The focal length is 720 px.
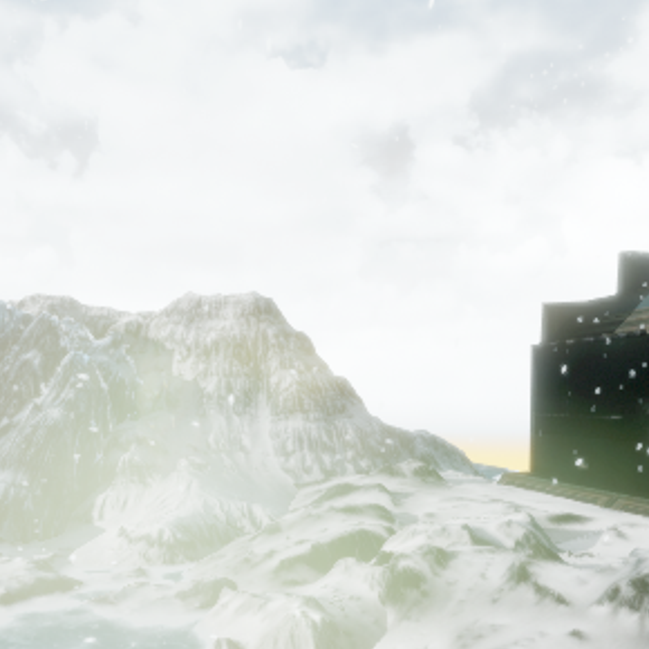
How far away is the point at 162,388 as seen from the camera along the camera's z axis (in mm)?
17922

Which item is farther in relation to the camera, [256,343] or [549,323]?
[256,343]

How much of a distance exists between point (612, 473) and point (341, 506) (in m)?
5.12

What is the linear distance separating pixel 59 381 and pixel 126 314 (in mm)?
6571

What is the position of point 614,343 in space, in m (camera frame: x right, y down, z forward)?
(5.02, 0.43, 13.12)

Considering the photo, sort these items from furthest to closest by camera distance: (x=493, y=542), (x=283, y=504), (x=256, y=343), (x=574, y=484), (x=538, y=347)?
(x=256, y=343) → (x=538, y=347) → (x=283, y=504) → (x=574, y=484) → (x=493, y=542)

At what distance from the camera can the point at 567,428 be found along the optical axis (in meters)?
14.3

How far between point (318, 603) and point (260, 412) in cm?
989

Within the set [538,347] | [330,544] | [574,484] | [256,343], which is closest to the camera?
[330,544]

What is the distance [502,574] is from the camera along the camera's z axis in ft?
24.7

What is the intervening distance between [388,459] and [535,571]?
32.4 feet

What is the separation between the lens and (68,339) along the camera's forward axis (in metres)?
18.2

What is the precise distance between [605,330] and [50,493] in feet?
36.3

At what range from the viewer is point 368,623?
7559 millimetres

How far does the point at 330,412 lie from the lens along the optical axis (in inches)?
690

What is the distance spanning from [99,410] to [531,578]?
11.2m

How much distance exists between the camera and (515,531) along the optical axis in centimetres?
903

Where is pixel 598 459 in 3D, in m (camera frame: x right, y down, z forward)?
(4.93, 2.55, 13.33)

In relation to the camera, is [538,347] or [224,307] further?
[224,307]

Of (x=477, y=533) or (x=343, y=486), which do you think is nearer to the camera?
(x=477, y=533)

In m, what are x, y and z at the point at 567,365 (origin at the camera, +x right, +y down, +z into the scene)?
(4.66, 0.91, 14.43)

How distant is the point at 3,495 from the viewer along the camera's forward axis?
12827mm

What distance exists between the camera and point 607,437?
13135mm
